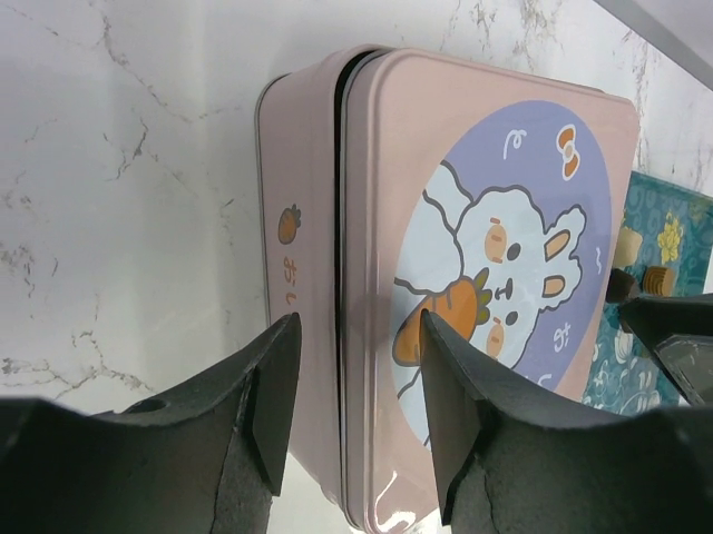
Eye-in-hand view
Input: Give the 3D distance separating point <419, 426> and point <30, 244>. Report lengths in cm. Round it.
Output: Close to 15 cm.
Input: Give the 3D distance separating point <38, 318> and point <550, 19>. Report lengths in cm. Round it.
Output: Close to 32 cm.
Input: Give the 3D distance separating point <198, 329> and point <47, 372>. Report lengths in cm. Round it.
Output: Close to 5 cm.
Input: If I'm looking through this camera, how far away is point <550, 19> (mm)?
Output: Maybe 280 mm.
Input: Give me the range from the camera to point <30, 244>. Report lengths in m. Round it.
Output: 0.14 m, roughly.
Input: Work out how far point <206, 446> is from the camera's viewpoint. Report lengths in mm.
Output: Looks like 62 mm.
